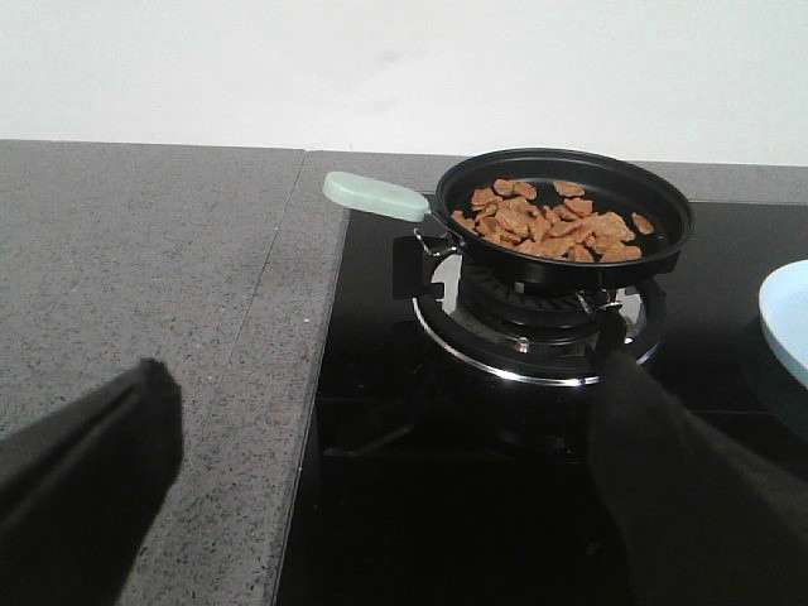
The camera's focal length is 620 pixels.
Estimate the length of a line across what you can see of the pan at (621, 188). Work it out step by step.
Actual span ≈ 20.8 cm
Edges: (346, 206), (692, 229)
Span in pixels = √((692 - 346)² + (229 - 206)²) = 347 px
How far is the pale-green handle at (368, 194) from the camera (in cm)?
35.6
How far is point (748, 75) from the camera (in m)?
0.627
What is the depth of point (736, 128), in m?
0.660
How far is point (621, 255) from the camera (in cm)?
38.3
